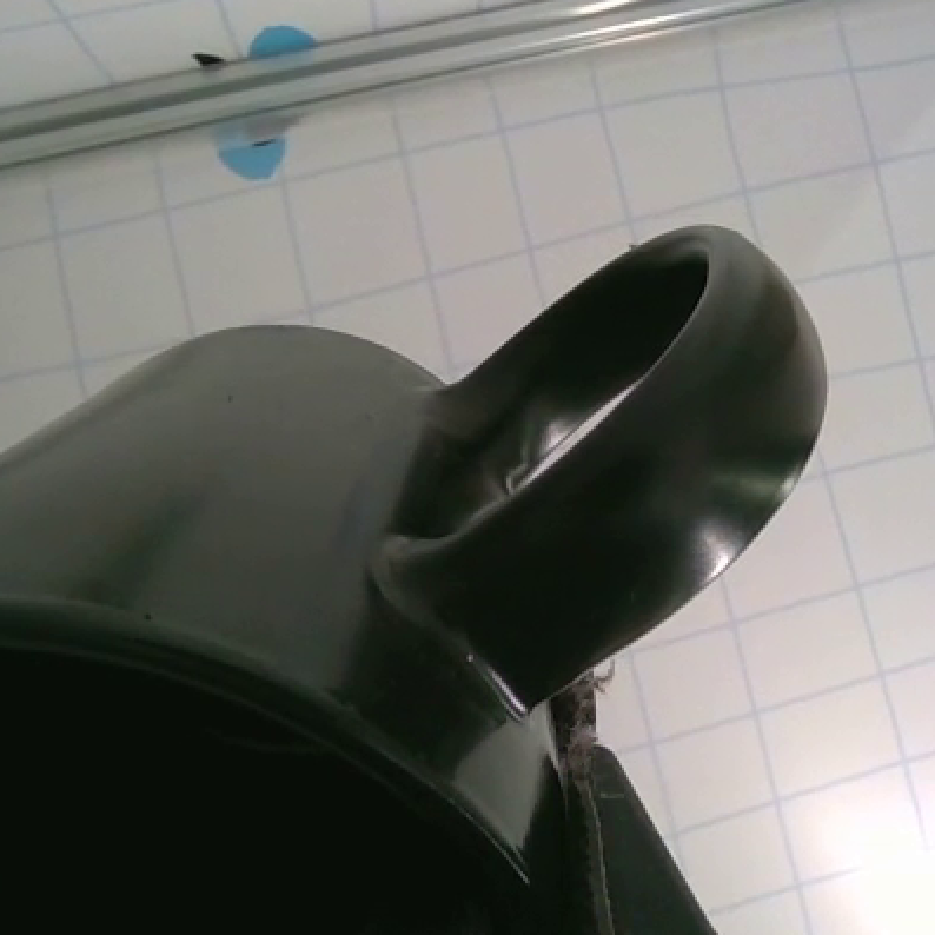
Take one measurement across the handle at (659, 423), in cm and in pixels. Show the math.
Real size ≈ 4.4 cm
Opposite edges: (414, 609), (805, 313)
Size in pixels = sqrt((805 - 414)^2 + (609 - 313)^2) = 490 px
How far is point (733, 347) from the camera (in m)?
0.079
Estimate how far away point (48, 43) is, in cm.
55.5
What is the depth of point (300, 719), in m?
0.064
